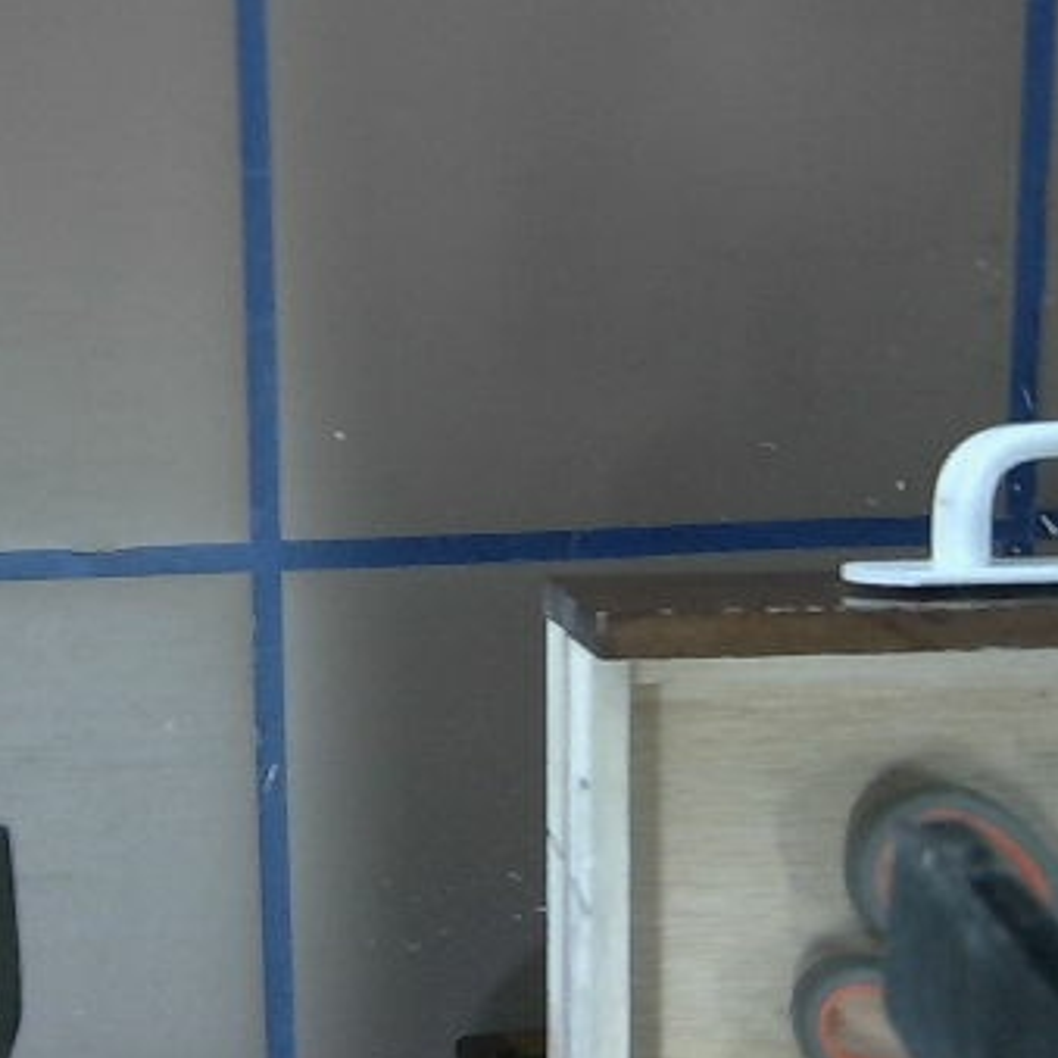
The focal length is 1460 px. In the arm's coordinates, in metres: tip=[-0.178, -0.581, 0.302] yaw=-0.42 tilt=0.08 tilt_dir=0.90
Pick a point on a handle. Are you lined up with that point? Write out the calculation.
Handle: pixel (969, 475)
Spot straight below the gripper: (385, 487)
Error right in the image ~ 0.124 m
Error up in the image ~ 0.019 m
Image right, in the arm's axes = (cos(yaw), sin(yaw)) = (cos(-0.42), sin(-0.42)) = (0.913, -0.408)
Image up, in the arm's axes = (-sin(yaw), cos(yaw)) = (0.408, 0.913)
Move = error right * image right + error up * image up = 0.124 * (0.913, -0.408) + 0.019 * (0.408, 0.913) = (0.121, -0.033) m
Goal = tip + move = (-0.178, -0.581) + (0.121, -0.033) = (-0.057, -0.614) m
Length of the move = sqrt(0.121**2 + (-0.033)**2) = 0.125 m
Lined up (within 0.02 m)? 0.125 >= 0.02, so no
